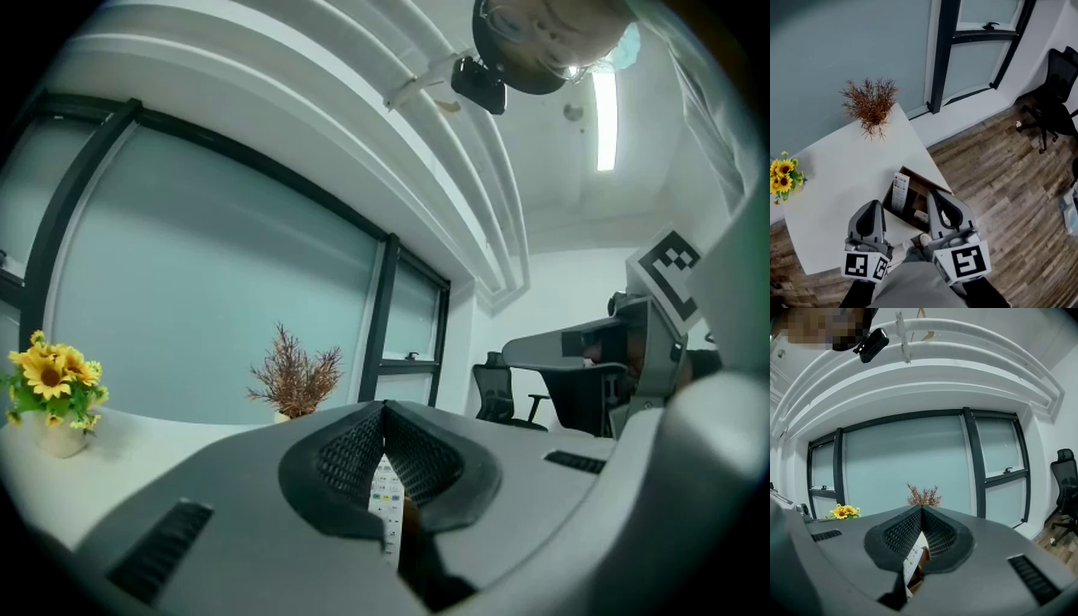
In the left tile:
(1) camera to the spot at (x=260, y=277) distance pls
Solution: 70.7 cm
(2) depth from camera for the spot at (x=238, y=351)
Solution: 63.3 cm
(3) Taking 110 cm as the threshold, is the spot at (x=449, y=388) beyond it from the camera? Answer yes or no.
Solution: yes
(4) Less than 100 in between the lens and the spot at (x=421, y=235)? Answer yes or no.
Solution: yes
